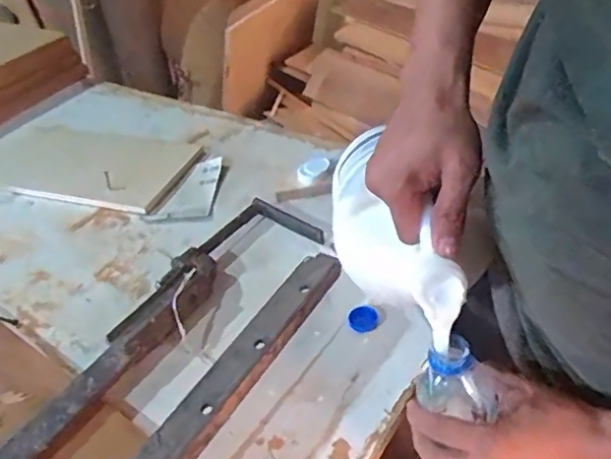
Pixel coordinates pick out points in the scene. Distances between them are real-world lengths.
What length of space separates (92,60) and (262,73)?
75.8 centimetres

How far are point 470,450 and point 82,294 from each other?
0.48 m

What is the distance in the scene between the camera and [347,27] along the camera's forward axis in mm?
1566

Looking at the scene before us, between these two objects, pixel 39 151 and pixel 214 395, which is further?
pixel 39 151

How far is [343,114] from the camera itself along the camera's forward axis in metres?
1.55

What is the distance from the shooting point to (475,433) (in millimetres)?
397

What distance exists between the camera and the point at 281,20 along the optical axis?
1733mm

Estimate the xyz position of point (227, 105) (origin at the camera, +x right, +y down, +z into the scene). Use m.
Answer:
(-0.229, -0.364, 1.635)

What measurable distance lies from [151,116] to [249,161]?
24.1 cm

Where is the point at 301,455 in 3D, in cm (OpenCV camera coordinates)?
(-0.3, 20.0, 48.8)

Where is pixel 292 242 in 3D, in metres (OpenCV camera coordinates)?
(-0.016, 0.017, 0.700)

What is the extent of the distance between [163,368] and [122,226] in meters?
0.26

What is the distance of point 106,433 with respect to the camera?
52.8 cm

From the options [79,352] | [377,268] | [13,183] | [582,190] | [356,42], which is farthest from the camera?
[356,42]

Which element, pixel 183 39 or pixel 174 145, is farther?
pixel 183 39

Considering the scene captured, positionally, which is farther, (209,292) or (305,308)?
(209,292)

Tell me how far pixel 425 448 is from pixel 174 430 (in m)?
0.21

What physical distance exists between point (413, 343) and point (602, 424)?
0.21 meters

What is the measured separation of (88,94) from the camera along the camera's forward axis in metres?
1.10

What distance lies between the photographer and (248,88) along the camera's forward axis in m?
1.68

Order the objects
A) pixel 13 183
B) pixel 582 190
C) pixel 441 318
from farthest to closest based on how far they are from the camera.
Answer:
pixel 13 183, pixel 441 318, pixel 582 190

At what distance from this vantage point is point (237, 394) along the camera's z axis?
0.49 meters

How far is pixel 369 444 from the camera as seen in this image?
486 mm
